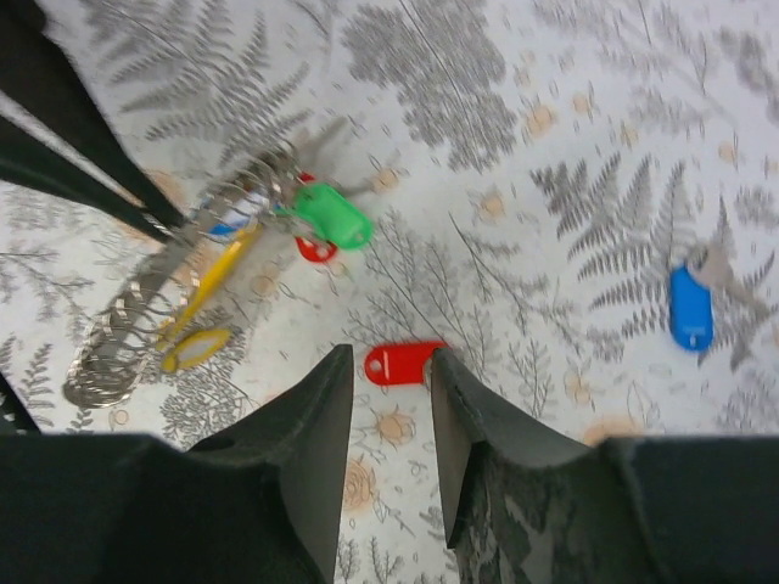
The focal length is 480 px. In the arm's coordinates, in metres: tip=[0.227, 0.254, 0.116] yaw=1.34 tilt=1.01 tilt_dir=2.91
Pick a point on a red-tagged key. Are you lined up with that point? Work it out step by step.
Red-tagged key: pixel (391, 364)
Going straight down, the gripper lands at: (392, 358)
Offset right in the image ≈ 0.000 m
Offset up in the image ≈ -0.003 m
Image right, in the arm's axes = (cos(yaw), sin(yaw)) = (cos(1.34), sin(1.34)) = (0.229, 0.973)
Image up, in the arm's axes = (-sin(yaw), cos(yaw)) = (-0.973, 0.229)
Move = offset right × image right + offset up × image up = 0.000 × (0.229, 0.973) + (-0.003) × (-0.973, 0.229) = (0.003, -0.001) m
Target = tip + move = (0.227, 0.254) + (0.003, -0.001) = (0.230, 0.253) m
Distance to move = √(0.003² + (-0.001)²) = 0.003 m
Lined up (within 0.02 m)? 0.003 < 0.02, so yes
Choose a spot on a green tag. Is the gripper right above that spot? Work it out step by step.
Green tag: pixel (338, 224)
Going straight down, the gripper lands at: (392, 358)
Offset right in the image ≈ -0.028 m
Offset up in the image ≈ 0.068 m
Image right, in the arm's axes = (cos(yaw), sin(yaw)) = (cos(1.34), sin(1.34)) = (0.229, 0.973)
Image up, in the arm's axes = (-sin(yaw), cos(yaw)) = (-0.973, 0.229)
Move = offset right × image right + offset up × image up = -0.028 × (0.229, 0.973) + 0.068 × (-0.973, 0.229) = (-0.073, -0.012) m
Target = tip + move = (0.227, 0.254) + (-0.073, -0.012) = (0.154, 0.242) m
Distance to move = √((-0.073)² + (-0.012)²) = 0.074 m
Lined up (within 0.02 m)? 0.074 ≥ 0.02, so no
